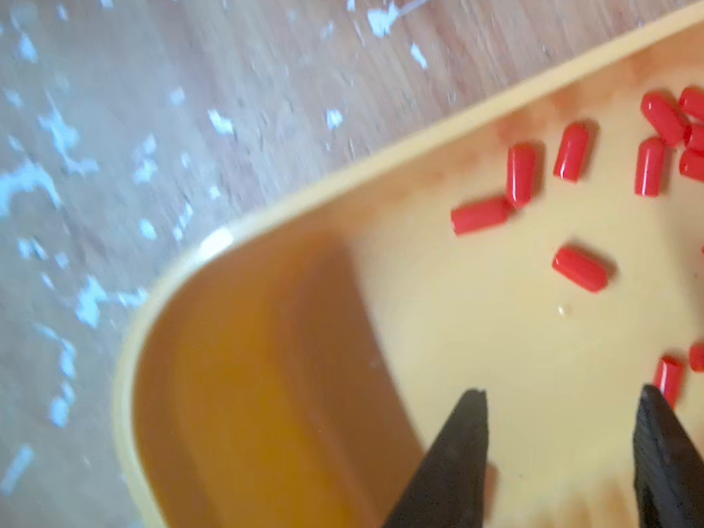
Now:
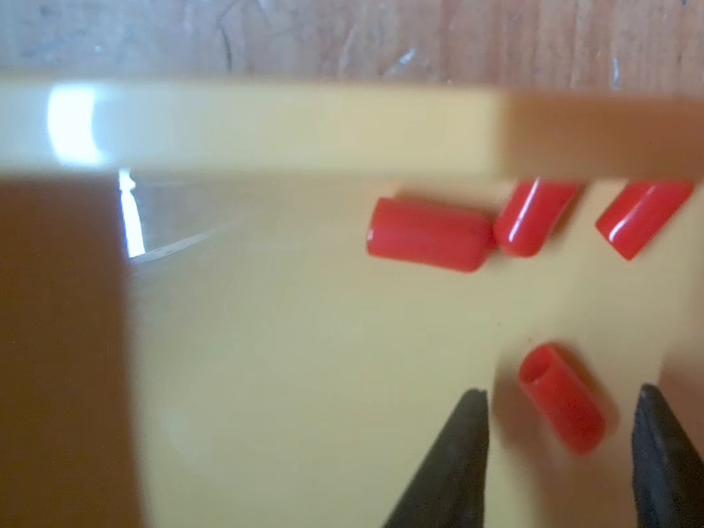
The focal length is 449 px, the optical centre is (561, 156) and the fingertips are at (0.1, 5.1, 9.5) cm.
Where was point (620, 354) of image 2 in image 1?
[603, 235]
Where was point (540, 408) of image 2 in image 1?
[569, 279]
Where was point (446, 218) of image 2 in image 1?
[484, 205]
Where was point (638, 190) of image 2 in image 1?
[565, 142]
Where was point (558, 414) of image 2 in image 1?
[579, 278]
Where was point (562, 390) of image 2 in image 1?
[578, 265]
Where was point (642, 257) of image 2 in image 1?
[585, 179]
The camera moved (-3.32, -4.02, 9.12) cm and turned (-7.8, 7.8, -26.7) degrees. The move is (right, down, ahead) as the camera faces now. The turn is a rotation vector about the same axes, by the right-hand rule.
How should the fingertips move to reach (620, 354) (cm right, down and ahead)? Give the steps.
Match in image 1: (603, 235)
Lens distortion: small
Without the rotation = (603, 235) rotated by (7.8, -7.8, 26.7) degrees = (518, 172)
Parallax in y = 172 - 354 = -182 px
Pixels from centre = 172 - 156 = 16 px
Depth = (focal length * move down - pixels from centre * move ahead) / parallax = (449 * (-4.02) - 16 * 9.12) / (-182) = (-1804.98 - 145.92) / (-182) = -1950.9 / (-182) = 10.7 cm
Right of the camera ≈ 1.4 cm
Down from the camera ≈ 4.4 cm
Offset = (right, down, depth) - fingertips = (1.4, 4.4, 10.7) - (0.1, 5.1, 9.5) = (1.3, -0.7, 1.2) cm
Would closing now pinch that exact spot? maybe
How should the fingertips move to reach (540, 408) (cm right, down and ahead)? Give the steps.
Match in image 1: (569, 279)
Lens distortion: small
Without the rotation = (569, 279) rotated by (7.8, -7.8, 26.7) degrees = (469, 195)
Parallax in y = 195 - 408 = -213 px
Pixels from centre = 195 - 156 = 39 px
Depth = (focal length * move down - pixels from centre * move ahead) / parallax = (449 * (-4.02) - 39 * 9.12) / (-213) = (-1804.98 - 355.68) / (-213) = -2160.66 / (-213) = 10.1 cm
Right of the camera ≈ -0.5 cm
Down from the camera ≈ 5.3 cm
Offset = (right, down, depth) - fingertips = (-0.5, 5.3, 10.1) - (0.1, 5.1, 9.5) = (-0.6, 0.2, 0.6) cm
Would closing now pinch that exact spot? yes
